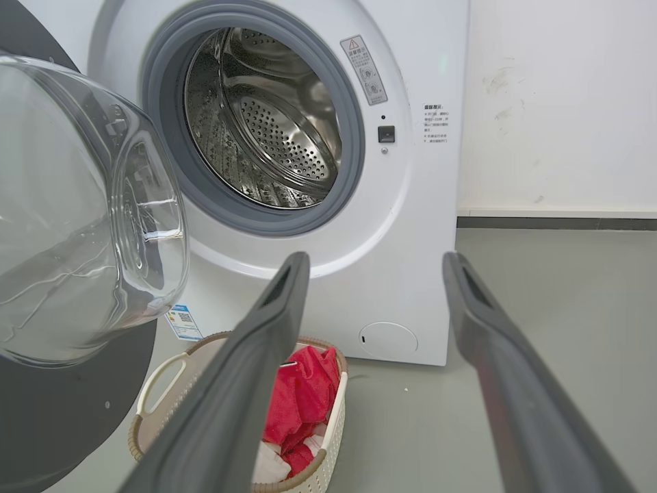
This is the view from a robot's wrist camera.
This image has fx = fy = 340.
How long would a straight line from the spot at pixel column 230, row 201 to the drum seen at column 263, row 123 be? Answer: 13.6 inches
How long would a straight line from the spot at pixel column 127, row 368 to the spot at pixel column 345, row 455 be? Answer: 14.5 inches
How long would a straight line from the spot at pixel column 257, row 211 to the spot at pixel column 571, row 344 be? Answer: 27.8 inches
